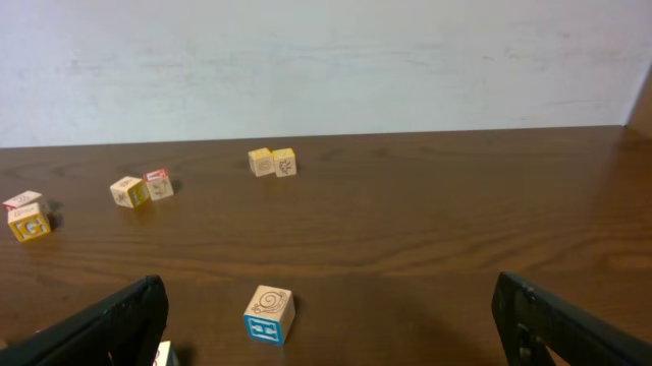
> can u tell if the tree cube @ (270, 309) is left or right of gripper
left
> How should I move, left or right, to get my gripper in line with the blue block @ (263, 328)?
left
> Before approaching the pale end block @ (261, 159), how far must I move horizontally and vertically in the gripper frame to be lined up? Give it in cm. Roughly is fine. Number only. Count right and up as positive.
[-9, -10]
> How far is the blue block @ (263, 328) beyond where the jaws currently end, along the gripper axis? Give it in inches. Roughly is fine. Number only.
4
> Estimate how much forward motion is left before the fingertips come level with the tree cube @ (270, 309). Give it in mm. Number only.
120
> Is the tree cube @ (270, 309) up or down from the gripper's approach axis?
down
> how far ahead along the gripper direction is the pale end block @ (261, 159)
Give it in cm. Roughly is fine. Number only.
37
